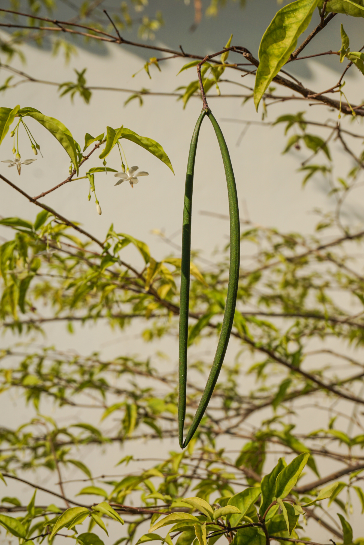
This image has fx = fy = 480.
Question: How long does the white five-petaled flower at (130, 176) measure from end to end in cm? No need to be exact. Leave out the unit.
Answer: 2

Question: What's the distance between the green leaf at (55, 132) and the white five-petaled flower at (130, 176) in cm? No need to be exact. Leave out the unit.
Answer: 6

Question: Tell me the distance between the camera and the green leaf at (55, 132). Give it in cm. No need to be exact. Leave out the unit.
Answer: 30

